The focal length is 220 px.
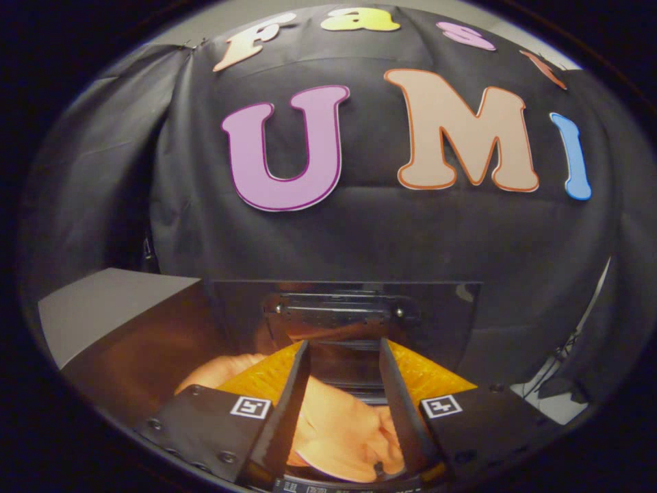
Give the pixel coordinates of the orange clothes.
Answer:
(338, 431)

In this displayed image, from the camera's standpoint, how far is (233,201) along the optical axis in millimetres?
489

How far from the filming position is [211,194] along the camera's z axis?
497mm

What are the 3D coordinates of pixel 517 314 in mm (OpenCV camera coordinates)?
(471, 194, 389)

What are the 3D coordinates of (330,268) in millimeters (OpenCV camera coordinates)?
(5, 53, 466)

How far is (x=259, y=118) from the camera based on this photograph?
1.270 feet

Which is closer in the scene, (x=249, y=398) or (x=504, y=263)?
(x=249, y=398)

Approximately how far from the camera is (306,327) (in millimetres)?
257

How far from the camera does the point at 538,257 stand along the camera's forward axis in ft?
1.120

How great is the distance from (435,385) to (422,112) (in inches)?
16.86

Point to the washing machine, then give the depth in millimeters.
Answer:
(448, 380), 74 millimeters

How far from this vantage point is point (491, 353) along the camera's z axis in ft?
1.427

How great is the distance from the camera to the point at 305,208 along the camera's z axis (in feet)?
1.440

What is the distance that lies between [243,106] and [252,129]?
0.086m

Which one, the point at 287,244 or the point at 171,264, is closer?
the point at 287,244

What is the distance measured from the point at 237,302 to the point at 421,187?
356mm

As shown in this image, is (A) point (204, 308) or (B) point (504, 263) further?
(B) point (504, 263)

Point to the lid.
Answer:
[346,315]

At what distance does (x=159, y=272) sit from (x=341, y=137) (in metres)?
0.647

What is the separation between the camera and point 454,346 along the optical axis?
238mm
